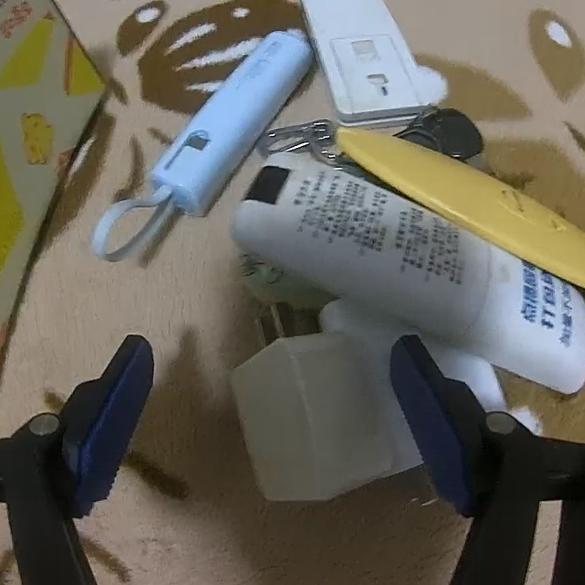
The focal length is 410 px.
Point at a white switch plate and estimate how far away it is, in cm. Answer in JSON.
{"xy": [360, 52], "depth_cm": 19.7}
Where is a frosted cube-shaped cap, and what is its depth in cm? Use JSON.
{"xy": [314, 419], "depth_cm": 10.2}
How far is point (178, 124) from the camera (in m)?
0.212
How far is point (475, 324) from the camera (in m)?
0.110
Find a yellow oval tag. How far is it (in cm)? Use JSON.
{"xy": [480, 206], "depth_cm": 12.9}
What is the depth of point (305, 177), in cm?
12.5
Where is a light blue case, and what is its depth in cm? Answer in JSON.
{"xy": [234, 126], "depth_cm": 18.0}
